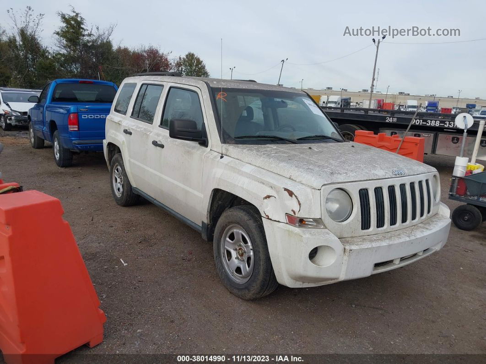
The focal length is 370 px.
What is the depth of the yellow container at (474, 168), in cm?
573.4
